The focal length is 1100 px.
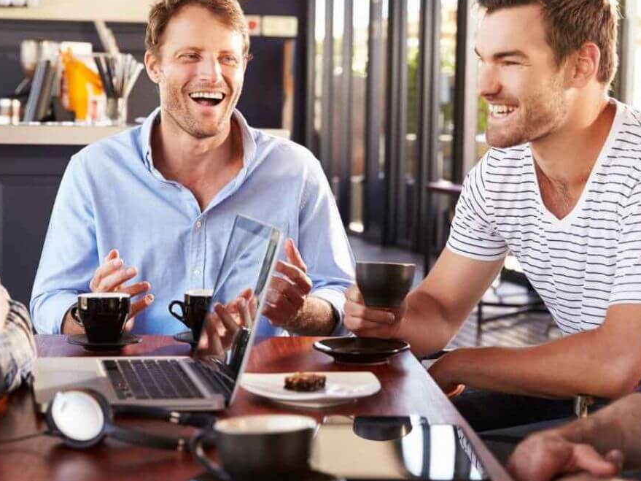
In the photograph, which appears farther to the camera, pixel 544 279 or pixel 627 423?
pixel 544 279

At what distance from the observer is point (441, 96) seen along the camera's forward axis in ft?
29.9

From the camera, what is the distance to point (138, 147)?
2.58m

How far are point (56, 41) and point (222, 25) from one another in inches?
196

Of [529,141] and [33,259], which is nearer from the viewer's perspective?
[529,141]

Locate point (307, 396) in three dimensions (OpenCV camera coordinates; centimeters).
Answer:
(-2, 20, 143)

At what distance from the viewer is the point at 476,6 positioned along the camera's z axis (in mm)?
2417

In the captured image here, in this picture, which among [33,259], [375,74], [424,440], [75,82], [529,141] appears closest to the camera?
[424,440]

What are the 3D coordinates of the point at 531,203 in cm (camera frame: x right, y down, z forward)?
(44, -8, 231)

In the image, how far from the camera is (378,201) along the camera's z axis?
10.7 m

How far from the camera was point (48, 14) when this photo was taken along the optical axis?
337 inches

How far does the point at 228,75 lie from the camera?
2623mm

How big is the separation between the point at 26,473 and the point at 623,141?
1.45 m

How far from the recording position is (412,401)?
1483mm

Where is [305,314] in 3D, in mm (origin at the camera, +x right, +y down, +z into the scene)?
(-31, 149, 2210)

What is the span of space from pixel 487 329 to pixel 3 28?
3.85 m

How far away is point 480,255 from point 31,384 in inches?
48.3

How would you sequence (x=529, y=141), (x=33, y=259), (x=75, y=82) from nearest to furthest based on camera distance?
1. (x=529, y=141)
2. (x=33, y=259)
3. (x=75, y=82)

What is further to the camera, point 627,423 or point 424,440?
point 627,423

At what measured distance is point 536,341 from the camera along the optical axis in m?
5.77

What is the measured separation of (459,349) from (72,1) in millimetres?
7162

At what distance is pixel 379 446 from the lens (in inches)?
48.0

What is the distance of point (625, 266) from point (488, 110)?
0.51 meters
